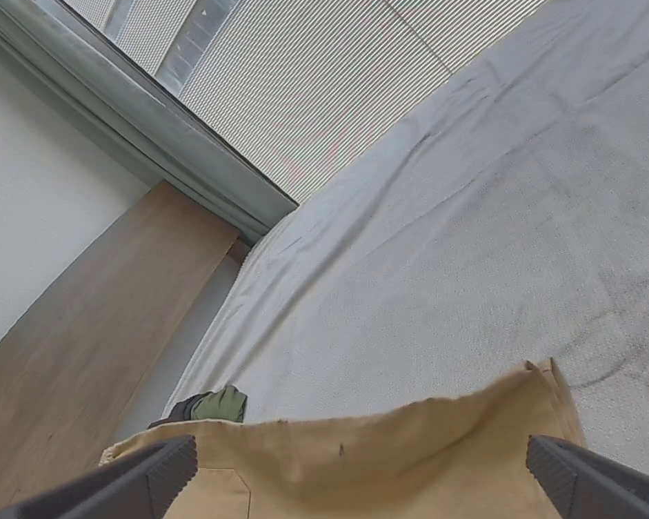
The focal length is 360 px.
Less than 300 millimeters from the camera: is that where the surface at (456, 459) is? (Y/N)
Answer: Y
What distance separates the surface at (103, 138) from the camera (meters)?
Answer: about 1.305 meters
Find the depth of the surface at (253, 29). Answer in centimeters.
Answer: about 108.1 centimeters
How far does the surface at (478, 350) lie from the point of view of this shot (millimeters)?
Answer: about 251 millimeters
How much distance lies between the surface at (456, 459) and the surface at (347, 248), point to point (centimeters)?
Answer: about 44.8 centimeters
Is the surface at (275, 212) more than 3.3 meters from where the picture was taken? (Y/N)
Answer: N
